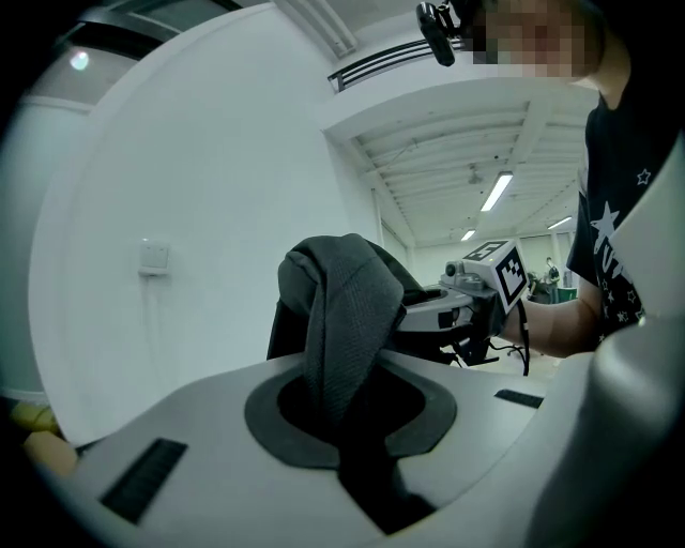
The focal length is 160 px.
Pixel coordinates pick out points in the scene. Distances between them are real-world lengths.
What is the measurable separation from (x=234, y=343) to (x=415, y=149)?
7.511 feet

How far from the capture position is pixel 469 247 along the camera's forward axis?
4.707m

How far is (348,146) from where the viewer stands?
1.306m

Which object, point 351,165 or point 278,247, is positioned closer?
point 278,247

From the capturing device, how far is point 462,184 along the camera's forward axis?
83.34 inches

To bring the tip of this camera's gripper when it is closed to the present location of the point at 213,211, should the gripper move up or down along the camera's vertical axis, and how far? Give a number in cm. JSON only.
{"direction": "up", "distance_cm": 25.8}

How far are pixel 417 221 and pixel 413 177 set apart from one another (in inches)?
75.94

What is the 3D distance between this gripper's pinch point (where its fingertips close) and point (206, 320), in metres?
0.518

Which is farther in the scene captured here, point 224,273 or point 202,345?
point 224,273

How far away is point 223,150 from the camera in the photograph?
1.452ft

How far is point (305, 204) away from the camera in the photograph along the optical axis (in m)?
0.858

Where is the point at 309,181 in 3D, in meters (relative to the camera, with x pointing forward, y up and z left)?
(0.908, 0.564, 0.212)

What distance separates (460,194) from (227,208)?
3.421m

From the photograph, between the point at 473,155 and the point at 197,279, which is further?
the point at 473,155

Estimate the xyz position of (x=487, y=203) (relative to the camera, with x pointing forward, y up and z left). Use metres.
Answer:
(2.064, 1.157, -2.410)

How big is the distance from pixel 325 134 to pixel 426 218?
3.389 meters

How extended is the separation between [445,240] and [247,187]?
609.7 centimetres

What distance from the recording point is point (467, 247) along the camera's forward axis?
15.585ft

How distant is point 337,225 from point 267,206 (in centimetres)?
59.4

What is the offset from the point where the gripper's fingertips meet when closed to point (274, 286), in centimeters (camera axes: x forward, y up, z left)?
(52.7, -0.4, 29.7)

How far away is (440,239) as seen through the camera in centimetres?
527.8

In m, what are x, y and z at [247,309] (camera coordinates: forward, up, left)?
(0.522, -0.134, 0.346)

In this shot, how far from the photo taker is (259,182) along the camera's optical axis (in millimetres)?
600

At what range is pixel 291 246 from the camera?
0.741m

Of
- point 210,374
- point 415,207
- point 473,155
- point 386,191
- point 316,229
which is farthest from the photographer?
point 415,207

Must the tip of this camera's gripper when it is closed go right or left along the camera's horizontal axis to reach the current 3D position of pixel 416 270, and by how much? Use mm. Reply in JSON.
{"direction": "right", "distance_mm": 2649}

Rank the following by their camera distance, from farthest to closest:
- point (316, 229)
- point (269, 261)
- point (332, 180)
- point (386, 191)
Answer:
point (386, 191) → point (332, 180) → point (316, 229) → point (269, 261)
